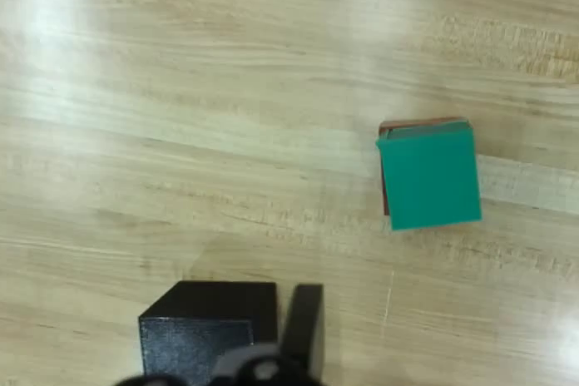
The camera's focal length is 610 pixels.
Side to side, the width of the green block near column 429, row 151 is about 2in.
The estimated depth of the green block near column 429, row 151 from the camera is 12in.
